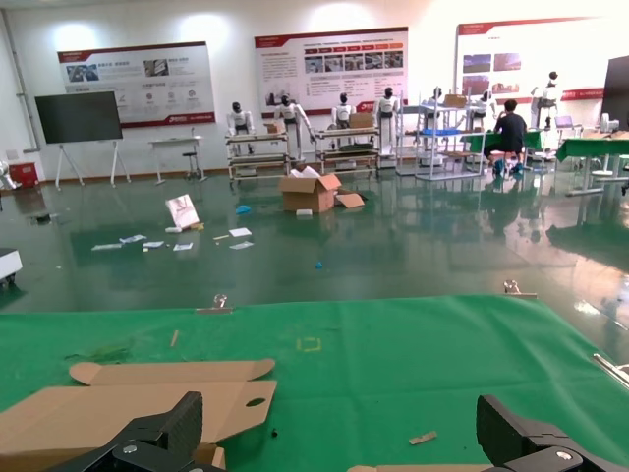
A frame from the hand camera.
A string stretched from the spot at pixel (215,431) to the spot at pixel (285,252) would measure 3.01m.
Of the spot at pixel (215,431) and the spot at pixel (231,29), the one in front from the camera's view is the spot at pixel (215,431).
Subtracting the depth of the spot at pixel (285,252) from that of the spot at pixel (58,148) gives 2.93m.
